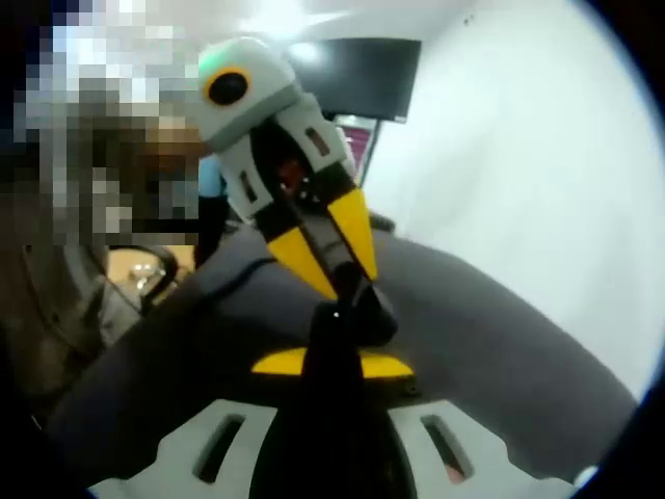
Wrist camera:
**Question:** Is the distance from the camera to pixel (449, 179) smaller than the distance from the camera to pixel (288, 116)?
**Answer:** no

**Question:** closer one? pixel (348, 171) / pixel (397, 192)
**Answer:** Going with pixel (348, 171).

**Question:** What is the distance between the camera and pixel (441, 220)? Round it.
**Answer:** Roughly 38 in.

